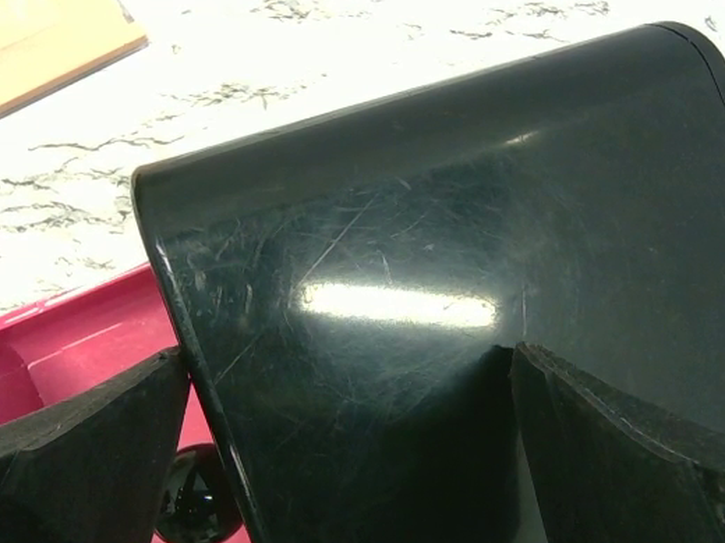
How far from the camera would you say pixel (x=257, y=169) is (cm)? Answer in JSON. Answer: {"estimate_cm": 13.9}
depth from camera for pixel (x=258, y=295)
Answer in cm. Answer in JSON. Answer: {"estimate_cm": 13.4}
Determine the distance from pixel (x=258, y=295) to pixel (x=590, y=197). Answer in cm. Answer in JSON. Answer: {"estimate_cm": 9.5}
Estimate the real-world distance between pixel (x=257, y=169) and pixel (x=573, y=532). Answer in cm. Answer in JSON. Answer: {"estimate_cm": 10.9}
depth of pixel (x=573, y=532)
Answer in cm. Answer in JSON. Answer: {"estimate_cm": 10.4}
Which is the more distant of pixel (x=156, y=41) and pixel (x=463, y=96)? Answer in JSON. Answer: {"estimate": "pixel (x=156, y=41)"}
